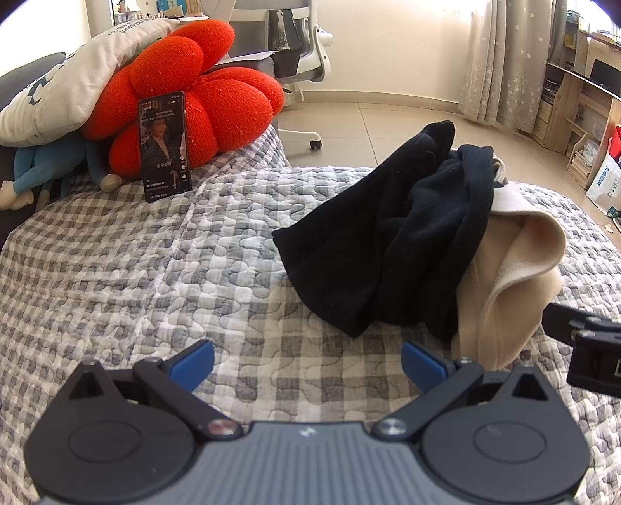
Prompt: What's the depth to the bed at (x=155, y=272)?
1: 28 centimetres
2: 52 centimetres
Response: 1

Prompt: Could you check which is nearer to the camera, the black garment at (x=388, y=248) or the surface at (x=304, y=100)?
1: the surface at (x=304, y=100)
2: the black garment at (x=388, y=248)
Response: 2

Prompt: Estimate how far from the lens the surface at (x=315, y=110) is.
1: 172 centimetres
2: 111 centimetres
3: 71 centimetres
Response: 1

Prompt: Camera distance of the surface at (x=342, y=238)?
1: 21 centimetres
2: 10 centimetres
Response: 1

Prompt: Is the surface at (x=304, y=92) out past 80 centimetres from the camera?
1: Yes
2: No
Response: 1

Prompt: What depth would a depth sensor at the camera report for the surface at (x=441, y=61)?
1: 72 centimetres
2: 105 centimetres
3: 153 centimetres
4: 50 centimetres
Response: 3

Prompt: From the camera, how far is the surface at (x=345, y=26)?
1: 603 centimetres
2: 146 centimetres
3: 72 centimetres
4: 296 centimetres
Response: 2

